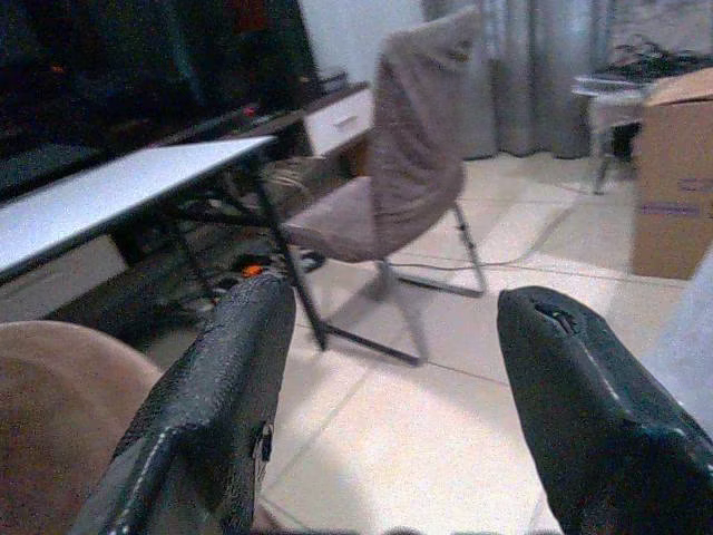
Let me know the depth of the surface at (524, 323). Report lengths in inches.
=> 3.4 in
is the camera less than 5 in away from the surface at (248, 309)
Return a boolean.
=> true
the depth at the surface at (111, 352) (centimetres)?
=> 56.9 cm
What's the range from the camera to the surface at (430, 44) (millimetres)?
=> 916 mm
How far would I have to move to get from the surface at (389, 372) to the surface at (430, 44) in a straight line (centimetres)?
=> 83.2 cm
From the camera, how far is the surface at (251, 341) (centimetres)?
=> 7.1 cm
